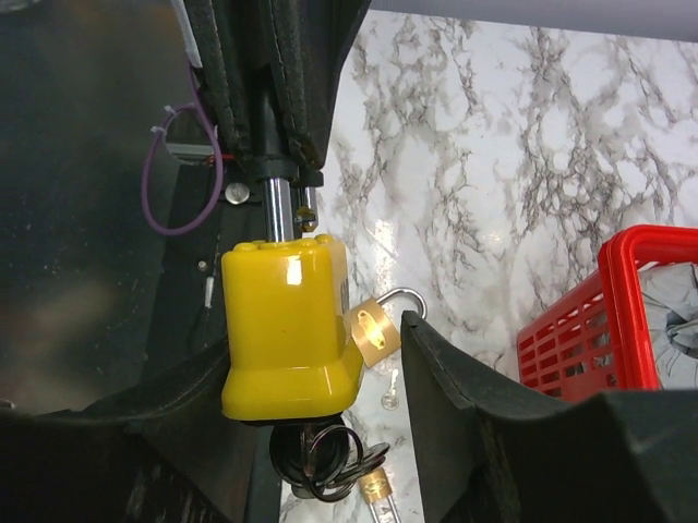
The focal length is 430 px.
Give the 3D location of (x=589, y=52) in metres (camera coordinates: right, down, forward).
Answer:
(0.377, -0.335, 0.671)

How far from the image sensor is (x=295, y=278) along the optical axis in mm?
84

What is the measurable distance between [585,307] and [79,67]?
691mm

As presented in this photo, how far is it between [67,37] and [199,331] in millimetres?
476

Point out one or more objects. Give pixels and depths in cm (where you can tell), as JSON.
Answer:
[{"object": "yellow plastic-cased padlock", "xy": [289, 321], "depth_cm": 8.4}, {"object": "dangling black-ringed keys", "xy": [327, 460]}]

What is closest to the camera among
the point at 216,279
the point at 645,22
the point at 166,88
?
the point at 216,279

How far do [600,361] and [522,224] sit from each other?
0.269m

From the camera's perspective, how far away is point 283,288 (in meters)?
0.084

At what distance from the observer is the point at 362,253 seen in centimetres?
53.1

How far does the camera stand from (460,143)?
59.5cm

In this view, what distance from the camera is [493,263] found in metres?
0.540

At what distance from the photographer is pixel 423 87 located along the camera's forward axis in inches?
24.47

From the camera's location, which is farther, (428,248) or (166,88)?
(166,88)

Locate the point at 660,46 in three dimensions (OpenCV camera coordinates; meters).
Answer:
(0.501, -0.353, 0.687)

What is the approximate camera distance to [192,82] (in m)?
0.566

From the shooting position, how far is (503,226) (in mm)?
558

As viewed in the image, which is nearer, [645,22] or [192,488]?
[192,488]

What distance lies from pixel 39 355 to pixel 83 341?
46 millimetres
